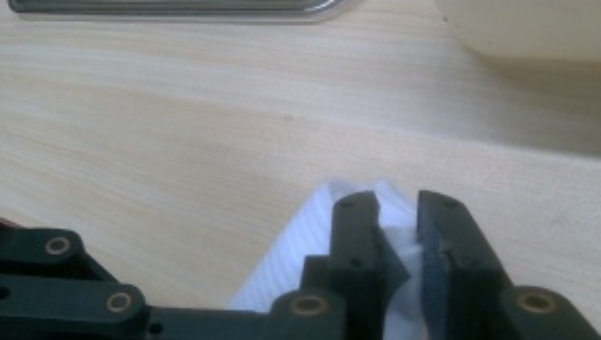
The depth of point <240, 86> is 21.5 centimeters.
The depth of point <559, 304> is 6.2 centimeters.
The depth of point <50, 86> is 30.1 centimeters.
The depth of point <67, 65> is 29.8 centimeters.
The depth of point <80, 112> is 27.6 centimeters.
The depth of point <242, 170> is 20.0 centimeters.
